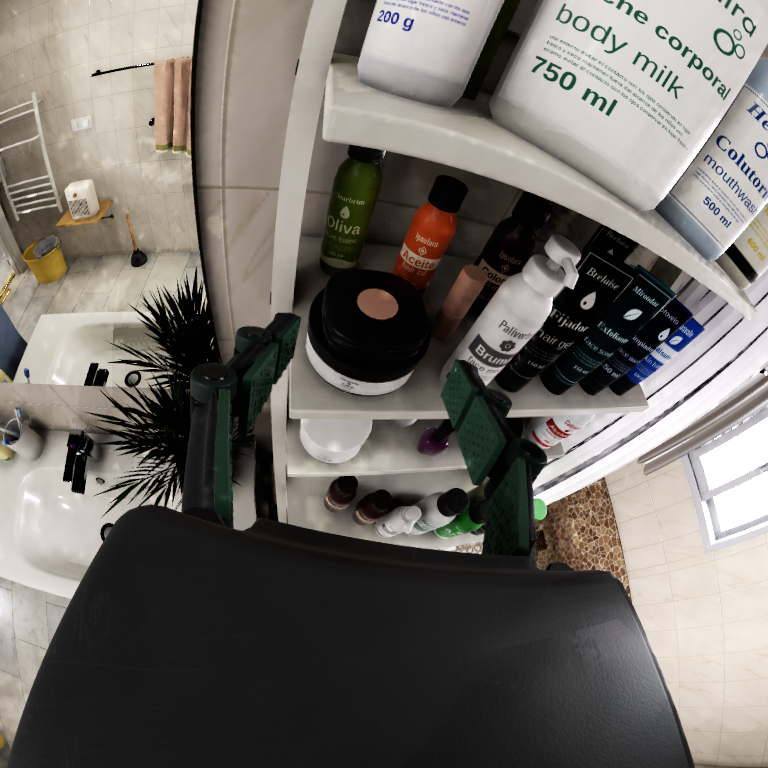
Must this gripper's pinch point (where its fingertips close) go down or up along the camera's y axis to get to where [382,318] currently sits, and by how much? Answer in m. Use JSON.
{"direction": "up", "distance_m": 0.037}

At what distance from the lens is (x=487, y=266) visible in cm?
28.8

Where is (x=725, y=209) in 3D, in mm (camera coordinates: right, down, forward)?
(227, -116, 128)

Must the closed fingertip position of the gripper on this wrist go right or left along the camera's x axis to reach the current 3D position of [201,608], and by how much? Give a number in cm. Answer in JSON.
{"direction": "left", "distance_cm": 1.6}

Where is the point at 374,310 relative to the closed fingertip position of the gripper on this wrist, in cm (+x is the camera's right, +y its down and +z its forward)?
(-0.1, -4.3, 5.6)

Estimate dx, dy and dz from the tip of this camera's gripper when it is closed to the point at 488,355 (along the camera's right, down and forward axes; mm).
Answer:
(75, -13, 54)

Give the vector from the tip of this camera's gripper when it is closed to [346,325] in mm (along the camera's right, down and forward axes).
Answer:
(-19, -30, 44)

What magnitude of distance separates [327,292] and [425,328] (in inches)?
2.76

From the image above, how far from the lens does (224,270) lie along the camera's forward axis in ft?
1.17

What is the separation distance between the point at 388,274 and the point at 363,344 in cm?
7.1

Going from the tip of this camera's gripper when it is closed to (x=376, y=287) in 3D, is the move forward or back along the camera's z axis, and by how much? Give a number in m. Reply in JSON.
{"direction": "forward", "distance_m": 0.069}

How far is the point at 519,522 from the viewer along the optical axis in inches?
3.34

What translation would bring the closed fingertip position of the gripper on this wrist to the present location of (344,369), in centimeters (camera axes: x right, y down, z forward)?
(-2.1, -0.3, 5.4)

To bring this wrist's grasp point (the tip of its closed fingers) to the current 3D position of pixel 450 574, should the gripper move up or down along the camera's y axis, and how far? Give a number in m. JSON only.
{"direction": "down", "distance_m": 0.035}

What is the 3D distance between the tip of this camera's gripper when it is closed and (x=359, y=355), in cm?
5.2

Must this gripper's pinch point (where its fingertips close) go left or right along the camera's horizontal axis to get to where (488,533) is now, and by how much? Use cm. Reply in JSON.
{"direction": "right", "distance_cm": 4.0}

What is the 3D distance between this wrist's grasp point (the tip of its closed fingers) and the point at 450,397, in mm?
43

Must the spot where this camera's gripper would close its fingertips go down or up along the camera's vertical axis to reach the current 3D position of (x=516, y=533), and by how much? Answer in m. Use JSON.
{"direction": "down", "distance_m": 0.046}

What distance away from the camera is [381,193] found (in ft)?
1.00

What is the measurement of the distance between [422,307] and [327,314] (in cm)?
6.9
